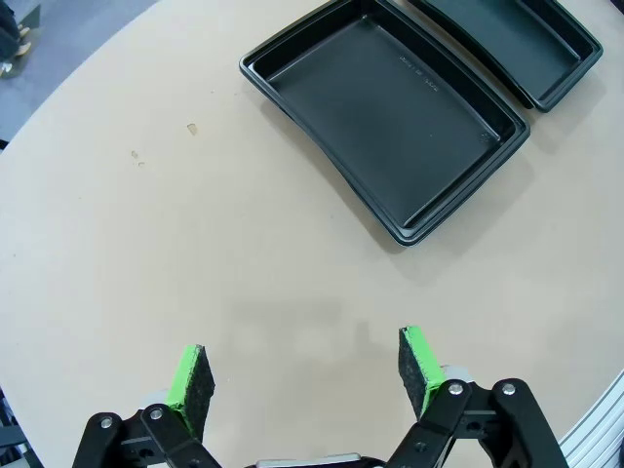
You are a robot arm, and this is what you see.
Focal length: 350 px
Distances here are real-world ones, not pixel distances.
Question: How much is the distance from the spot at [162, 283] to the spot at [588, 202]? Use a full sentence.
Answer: The segment joining the spot at [162, 283] and the spot at [588, 202] has a length of 0.362 m.

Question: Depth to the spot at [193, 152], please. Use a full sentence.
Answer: The spot at [193, 152] appears at a camera distance of 0.272 m.

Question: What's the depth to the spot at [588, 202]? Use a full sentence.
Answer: Relative to the camera, the spot at [588, 202] sits at a depth of 0.236 m.

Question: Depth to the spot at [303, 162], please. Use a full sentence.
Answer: The z-distance from the camera to the spot at [303, 162] is 0.262 m.

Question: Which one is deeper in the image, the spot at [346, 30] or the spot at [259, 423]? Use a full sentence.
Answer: Out of the spot at [259, 423] and the spot at [346, 30], the one further from the camera is the spot at [346, 30].

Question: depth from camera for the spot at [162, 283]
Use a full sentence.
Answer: The image puts the spot at [162, 283] at a depth of 0.259 m.

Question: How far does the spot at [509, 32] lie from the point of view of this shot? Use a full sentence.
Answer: From the lens, the spot at [509, 32] is about 0.262 m away.

